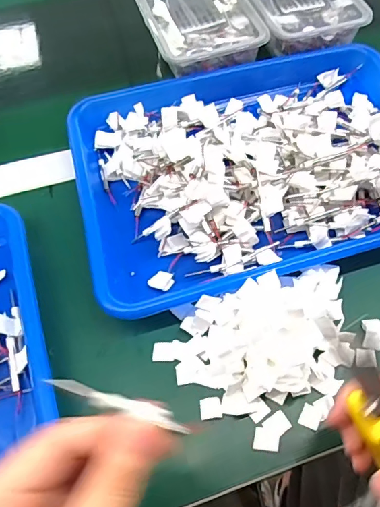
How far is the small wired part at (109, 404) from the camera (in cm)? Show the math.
Edges: (45, 381), (188, 427)
Actual size ≈ 6.5 cm
Apparent size = √((188 - 45)² + (427 - 381)²) = 150 px
Focal length ≈ 440 px
Distance = focal length × actual size / apparent size = 440 × 6.5 / 150 = 19.1 cm
